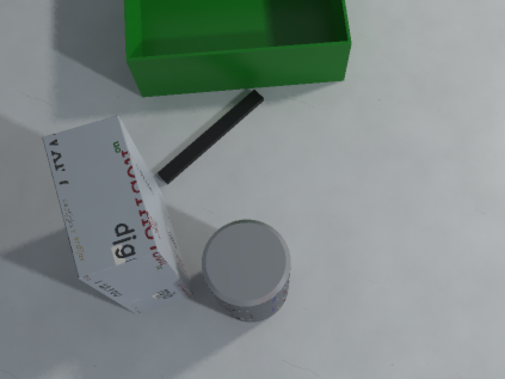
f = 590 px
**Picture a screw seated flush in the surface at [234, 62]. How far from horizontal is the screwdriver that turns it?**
0°

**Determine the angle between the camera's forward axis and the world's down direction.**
20°

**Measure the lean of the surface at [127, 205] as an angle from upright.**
90°

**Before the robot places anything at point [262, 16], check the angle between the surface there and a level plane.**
0°

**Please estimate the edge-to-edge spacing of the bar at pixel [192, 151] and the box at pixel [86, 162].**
1.2 centimetres

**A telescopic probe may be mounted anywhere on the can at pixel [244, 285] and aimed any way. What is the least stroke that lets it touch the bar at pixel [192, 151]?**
10.2 centimetres

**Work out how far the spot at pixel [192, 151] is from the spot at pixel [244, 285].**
20.2 centimetres

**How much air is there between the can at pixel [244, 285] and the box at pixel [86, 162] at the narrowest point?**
2.1 centimetres

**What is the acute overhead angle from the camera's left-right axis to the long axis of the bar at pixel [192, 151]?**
44°

